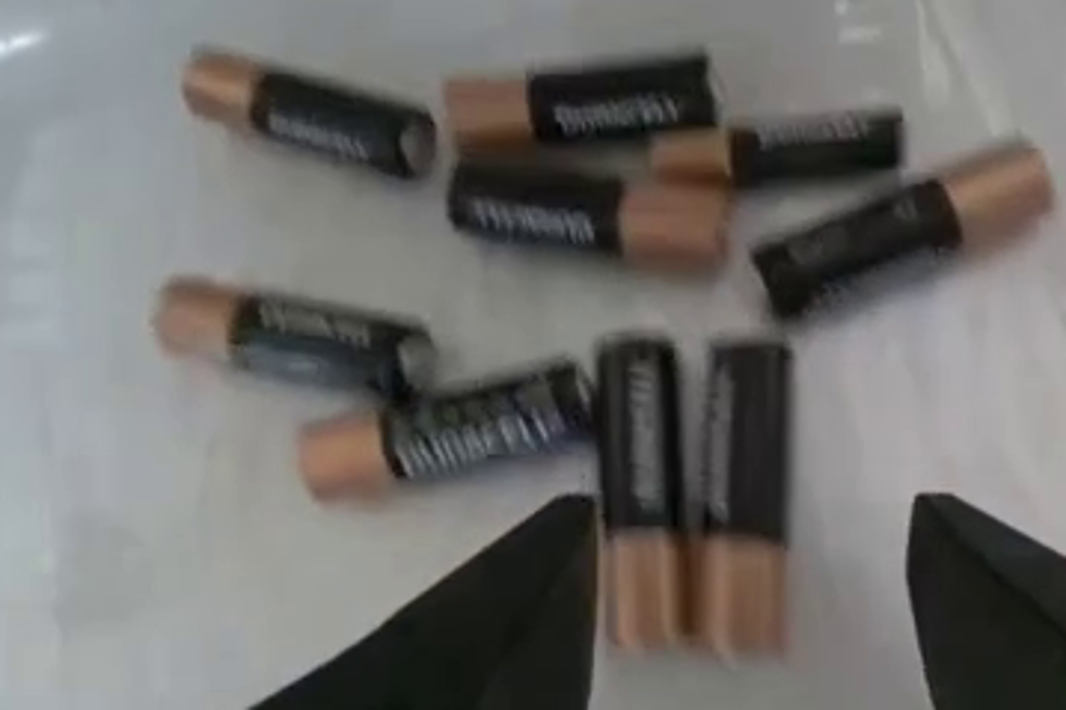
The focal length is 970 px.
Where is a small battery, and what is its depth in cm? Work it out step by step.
Pixel: (298, 340)
Endpoints: (159, 312), (432, 367)
Size in pixels = √((432 − 159)² + (367 − 312)²) = 278 px
Actual size ≈ 5.1 cm
Depth = focal length × actual size / size in pixels = 970 × 5.1 / 278 = 17.8 cm
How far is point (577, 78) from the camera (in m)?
0.170
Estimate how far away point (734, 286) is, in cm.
16.7
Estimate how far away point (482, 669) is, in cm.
6.4
